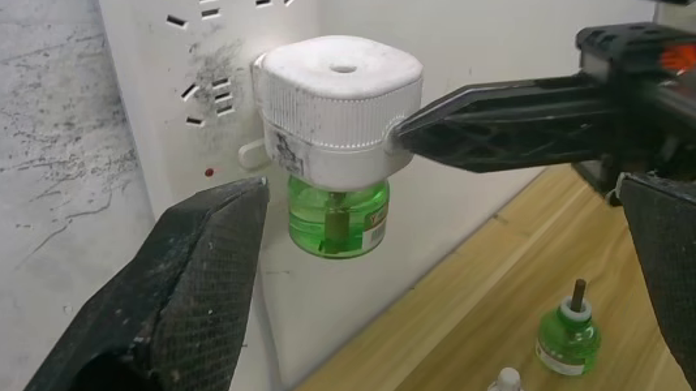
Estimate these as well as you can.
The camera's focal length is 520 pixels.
> I'm curious how wide the small green bottle at (567, 333) is.
[1] 14.3cm
[2] 4.4cm
[3] 25.8cm
[4] 7.9cm
[2] 4.4cm
> How far into the scene is the small green bottle at (567, 333), counting from the camera?
[1] 74.3cm
[2] 19.6cm
[3] 38.2cm
[4] 144.5cm
[3] 38.2cm
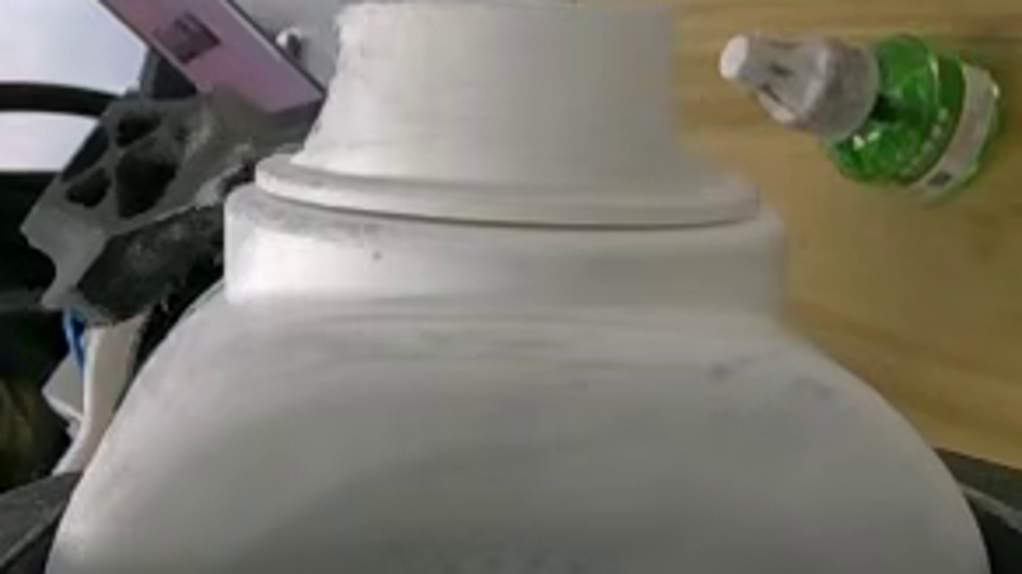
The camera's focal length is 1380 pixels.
> I'm curious how wide the small white cap at (810, 82) is.
[1] 0.7cm
[2] 2.4cm
[3] 1.3cm
[2] 2.4cm
> How far into the scene is the small white cap at (810, 82), counting from the camera?
[1] 37.9cm
[2] 21.4cm
[3] 67.3cm
[1] 37.9cm
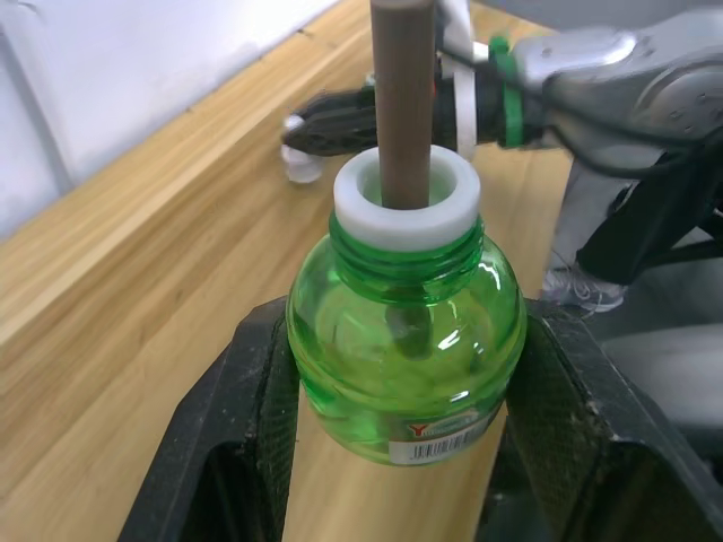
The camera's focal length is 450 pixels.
> I'm curious how wide the bottle at (408, 321) is.
[1] 1.0cm
[2] 8.0cm
[3] 4.0cm
[4] 2.0cm
[3] 4.0cm
> How far into the scene is the white cap at (427, 228), counting from the camera?
[1] 10.8cm
[2] 5.9cm
[2] 5.9cm
